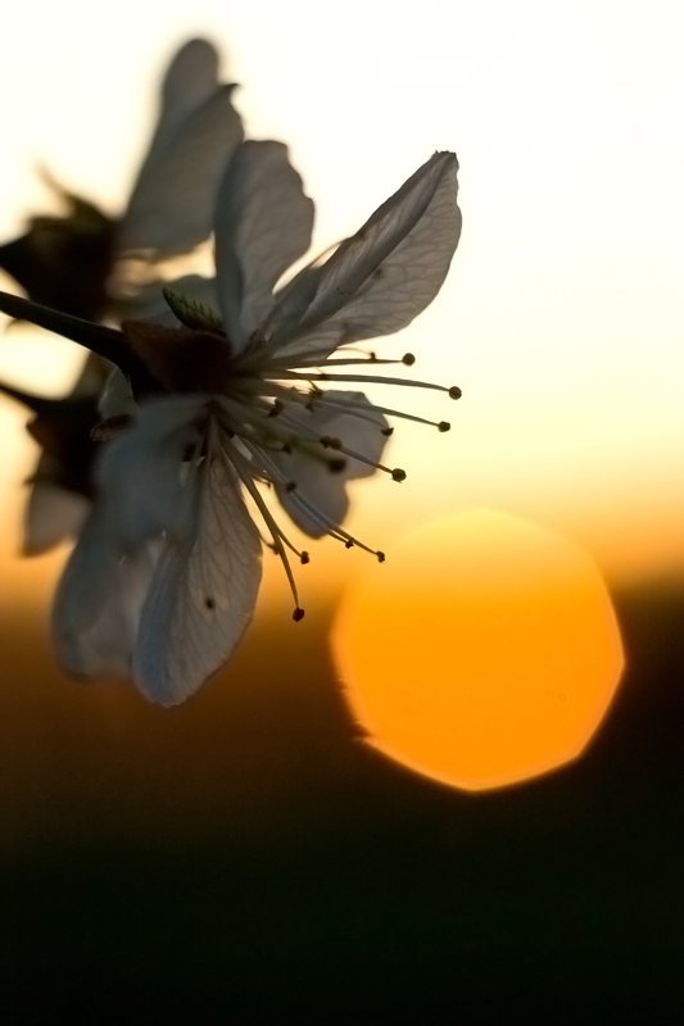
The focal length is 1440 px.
What's the distance to the stamen at (371, 381) from the camera position?
8.0 cm
The translucent white petal at (200, 594) is how far from the camera?
7.3 cm
